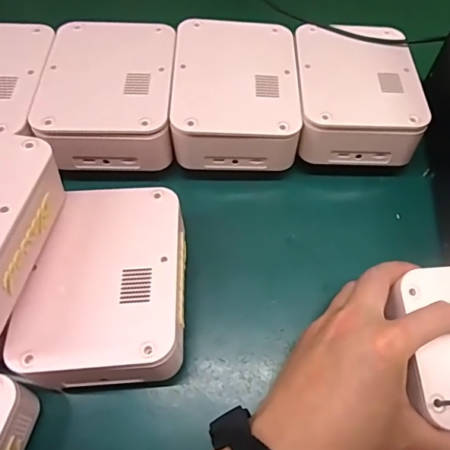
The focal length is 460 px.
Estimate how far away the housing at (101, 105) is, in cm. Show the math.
Edge pixels: (101, 22), (101, 170)
True size ~ 12.0 cm
Size in the image = 170 - 22 = 148 px
Distance = focal length * true size / size in the image = 460 * 12.0 / 148 = 37.3 cm
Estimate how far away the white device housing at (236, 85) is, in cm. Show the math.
Edge pixels: (236, 21), (236, 170)
True size ~ 12.2 cm
Size in the image = 170 - 21 = 149 px
Distance = focal length * true size / size in the image = 460 * 12.2 / 149 = 37.7 cm
